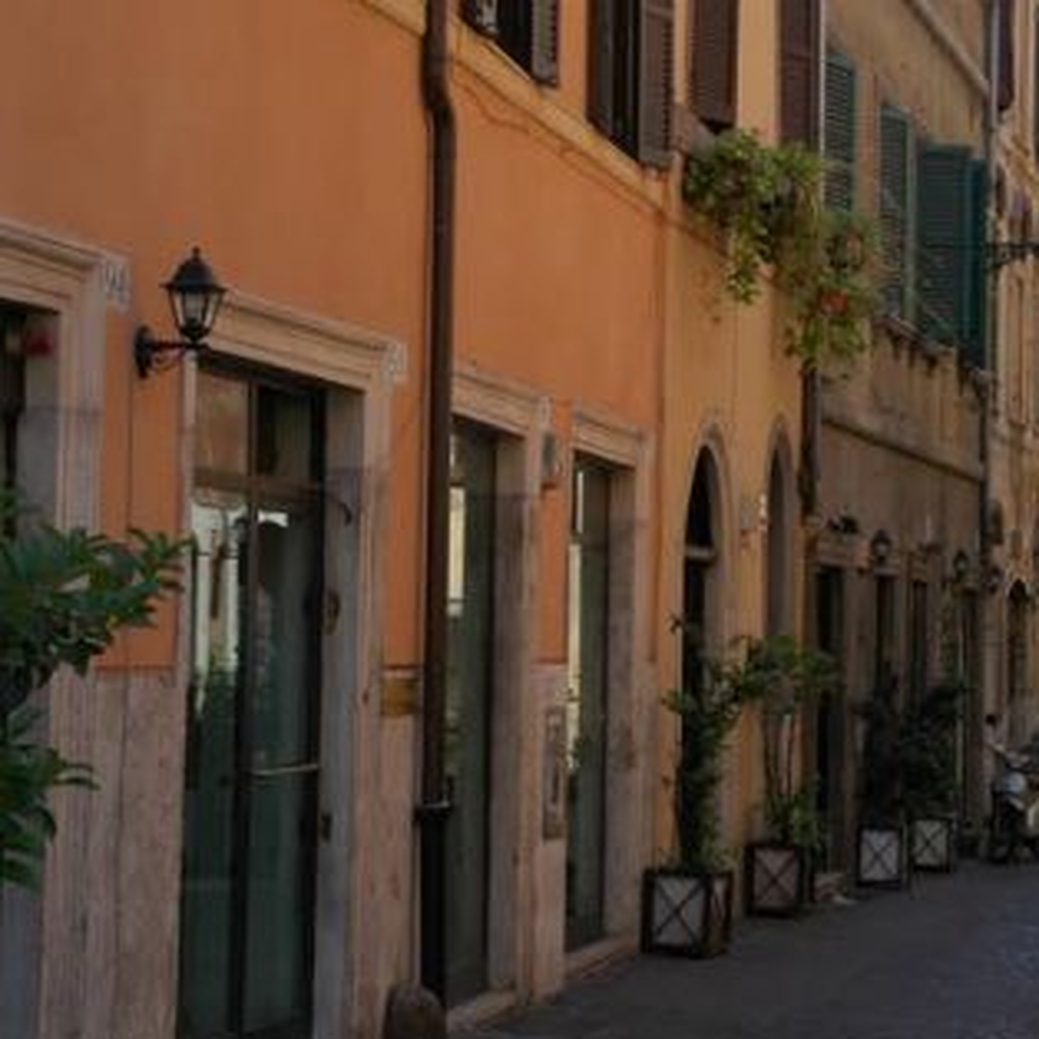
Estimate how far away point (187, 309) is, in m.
10.594
